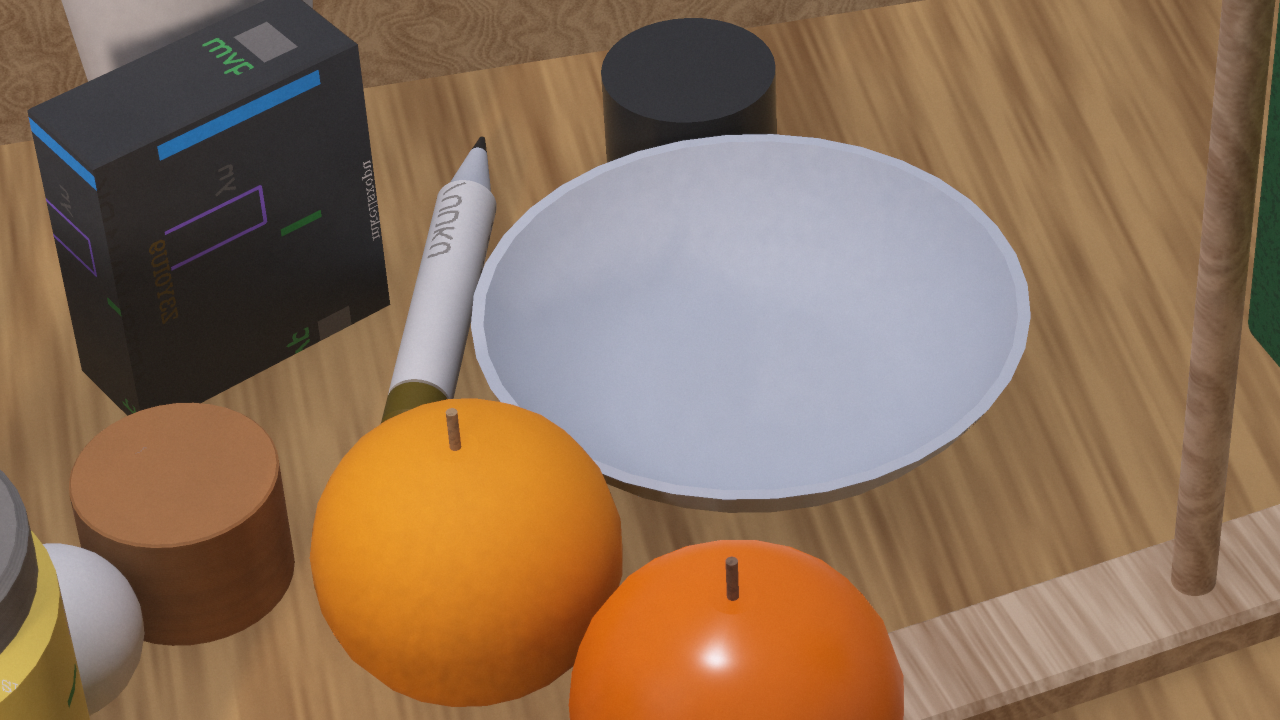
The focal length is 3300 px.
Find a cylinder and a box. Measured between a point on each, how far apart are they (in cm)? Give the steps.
Cylinder: pixel (187, 518), depth: about 73.9 cm
Box: pixel (214, 205), depth: about 78.3 cm
Offset across the image: about 7.2 cm
Depth offset = 78.3 - 73.9 = 4.4 cm
Distance = sqrt(offset across the image^2 + depth offset^2) = sqrt(7.2^2 + 4.4^2) = 8.4 cm
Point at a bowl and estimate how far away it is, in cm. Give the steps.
Position in the image: (753, 319)
Edges: (472, 332), (1030, 314)
Size in the image = sqrt((1030 - 472)^2 + (332 - 314)^2) = 558 px
Actual size: about 13.3 cm
Depth = focal length * actual size / size in the image = 3300 * 13.3 / 558 = 78.7 cm
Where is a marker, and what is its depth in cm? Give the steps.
Position in the image: (445, 289)
Edges: (417, 276), (474, 290)
Size in the image = sqrt((474 - 417)^2 + (290 - 276)^2) = 59 px
Actual size: about 1.5 cm
Depth = focal length * actual size / size in the image = 3300 * 1.5 / 59 = 83.9 cm
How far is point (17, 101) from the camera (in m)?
1.234
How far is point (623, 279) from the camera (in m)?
0.829
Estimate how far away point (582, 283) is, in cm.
82.4
